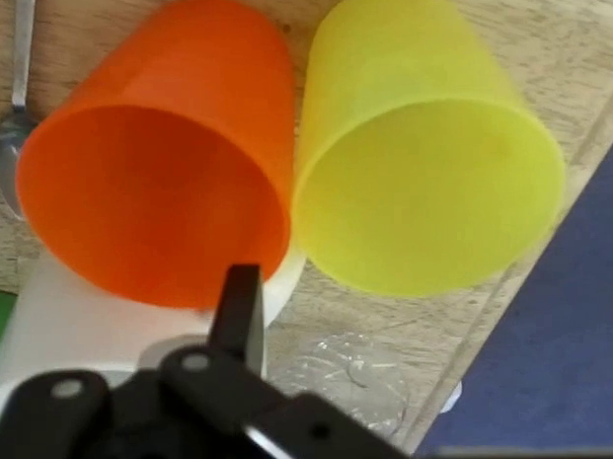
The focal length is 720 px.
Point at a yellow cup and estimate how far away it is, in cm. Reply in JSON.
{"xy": [430, 164], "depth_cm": 20.4}
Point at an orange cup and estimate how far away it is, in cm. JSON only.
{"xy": [154, 169], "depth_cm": 23.6}
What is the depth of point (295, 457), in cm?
8.7
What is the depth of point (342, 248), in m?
0.20
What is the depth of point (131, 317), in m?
0.22
